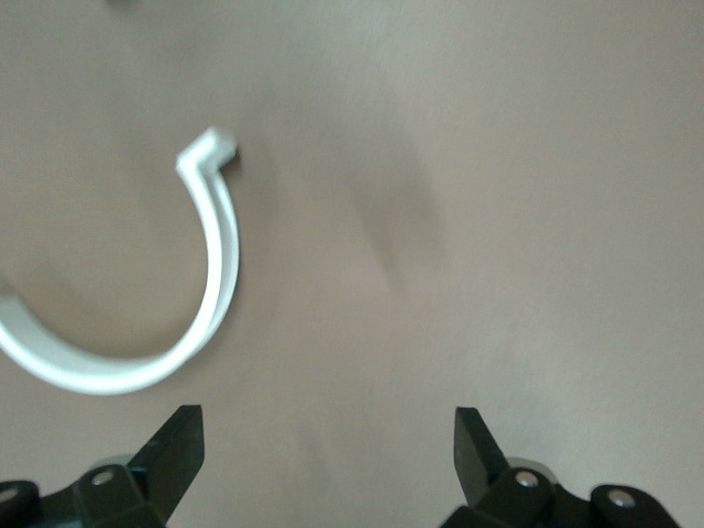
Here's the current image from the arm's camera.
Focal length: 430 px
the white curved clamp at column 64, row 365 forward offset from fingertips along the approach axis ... 3.5 in
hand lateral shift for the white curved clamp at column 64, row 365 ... Left by 6.5 in
